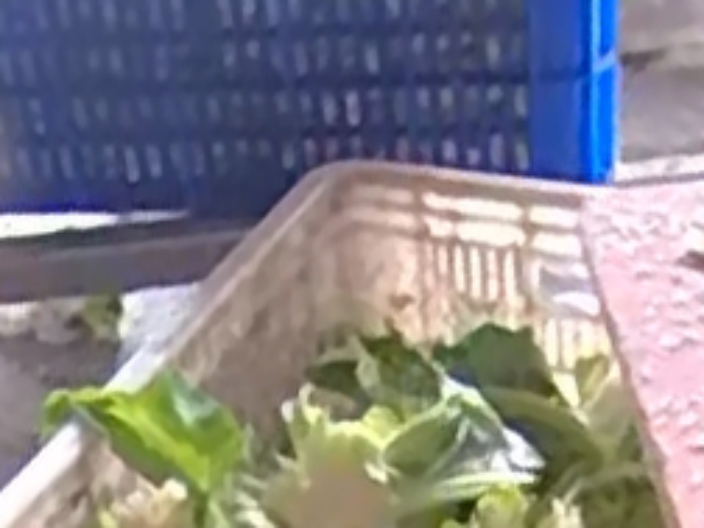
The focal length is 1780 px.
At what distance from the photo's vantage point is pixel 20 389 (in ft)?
4.403

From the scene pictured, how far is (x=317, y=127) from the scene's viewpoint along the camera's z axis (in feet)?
4.032

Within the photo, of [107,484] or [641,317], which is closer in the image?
[641,317]

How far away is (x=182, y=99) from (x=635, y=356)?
64.9cm

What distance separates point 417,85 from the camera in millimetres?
1208

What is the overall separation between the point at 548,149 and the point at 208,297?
0.403 metres

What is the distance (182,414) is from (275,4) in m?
0.465

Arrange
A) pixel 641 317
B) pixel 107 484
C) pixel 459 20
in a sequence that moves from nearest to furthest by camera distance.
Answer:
pixel 641 317 < pixel 107 484 < pixel 459 20

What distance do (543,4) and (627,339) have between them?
575 millimetres

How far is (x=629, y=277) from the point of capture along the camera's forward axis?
2.255 feet

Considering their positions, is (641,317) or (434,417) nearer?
(641,317)

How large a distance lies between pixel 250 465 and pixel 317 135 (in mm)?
436

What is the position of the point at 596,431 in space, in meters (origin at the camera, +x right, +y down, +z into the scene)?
(0.122, 0.084, 0.905)

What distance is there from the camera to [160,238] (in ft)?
4.170

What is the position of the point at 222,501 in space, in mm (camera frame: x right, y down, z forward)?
(-59, 107, 807)

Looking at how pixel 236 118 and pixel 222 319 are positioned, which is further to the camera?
pixel 236 118

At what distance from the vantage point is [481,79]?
1.201 meters

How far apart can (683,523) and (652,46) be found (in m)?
1.149

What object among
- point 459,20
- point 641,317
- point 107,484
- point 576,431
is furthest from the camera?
point 459,20

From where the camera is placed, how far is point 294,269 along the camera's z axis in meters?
0.989

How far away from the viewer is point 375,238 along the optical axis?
40.62 inches

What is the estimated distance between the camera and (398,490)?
2.648 ft

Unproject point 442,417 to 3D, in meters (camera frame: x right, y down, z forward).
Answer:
(0.042, 0.072, 0.838)
